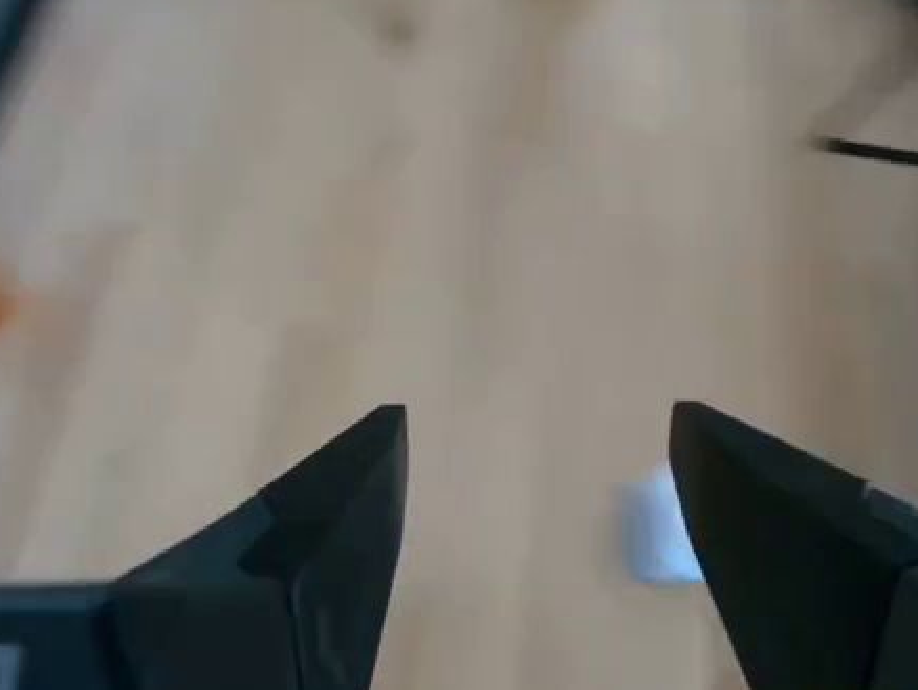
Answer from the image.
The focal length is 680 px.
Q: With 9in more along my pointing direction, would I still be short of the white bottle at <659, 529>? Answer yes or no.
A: No.
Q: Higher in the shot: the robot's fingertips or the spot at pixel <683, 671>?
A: The robot's fingertips.
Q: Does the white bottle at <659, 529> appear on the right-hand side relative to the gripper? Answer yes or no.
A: Yes.
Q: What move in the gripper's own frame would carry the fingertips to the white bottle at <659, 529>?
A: Right 2.5in / down 5.1in / forward 5.5in.
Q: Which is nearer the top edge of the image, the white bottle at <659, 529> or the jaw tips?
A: The jaw tips.
